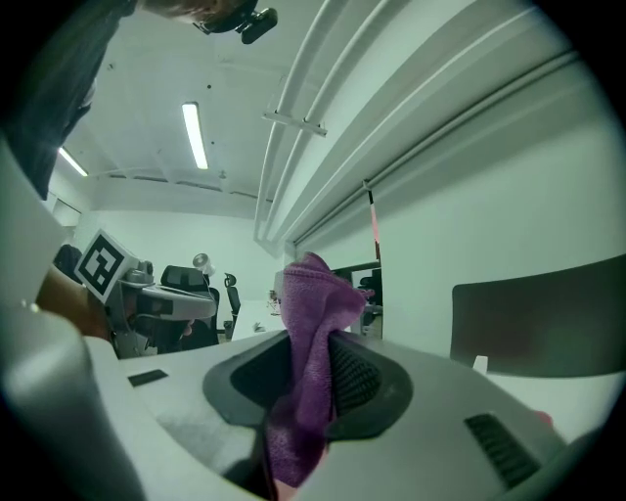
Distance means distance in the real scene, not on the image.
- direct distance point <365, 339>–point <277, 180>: 331 cm
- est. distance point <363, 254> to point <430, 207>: 56 cm
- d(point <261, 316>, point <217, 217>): 250 cm
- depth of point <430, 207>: 61 cm
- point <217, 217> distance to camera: 268 cm
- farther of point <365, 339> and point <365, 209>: point <365, 209>
